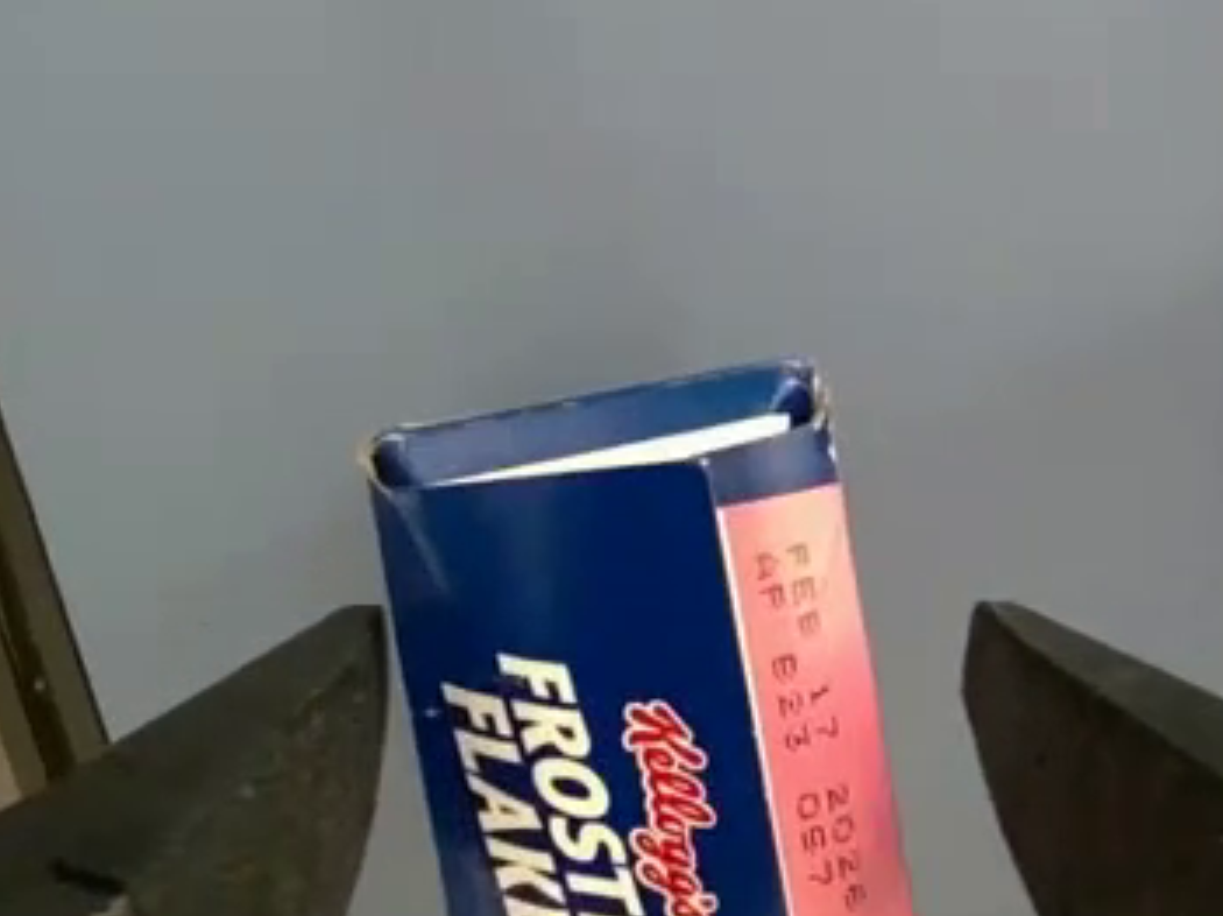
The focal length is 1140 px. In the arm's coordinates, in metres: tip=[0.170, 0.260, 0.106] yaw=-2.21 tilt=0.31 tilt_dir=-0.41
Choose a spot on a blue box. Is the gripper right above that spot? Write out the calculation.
Blue box: at (641, 739)
Spot straight below the gripper: (709, 663)
Error right in the picture ~ -0.005 m
Error up in the picture ~ -0.003 m
Picture right, in the arm's axes = (cos(yaw), sin(yaw)) = (cos(-2.21), sin(-2.21)) = (-0.597, -0.803)
Picture up, in the arm's axes = (-sin(yaw), cos(yaw)) = (0.803, -0.597)
Move = error right * picture right + error up * picture up = -0.005 * (-0.597, -0.803) + (-0.003) * (0.803, -0.597) = (0.001, 0.006) m
Goal = tip + move = (0.170, 0.260) + (0.001, 0.006) = (0.171, 0.266) m
Distance to move = sqrt(0.001**2 + 0.006**2) = 0.006 m
Lined up (within 0.02 m)? 0.006 < 0.02, so yes
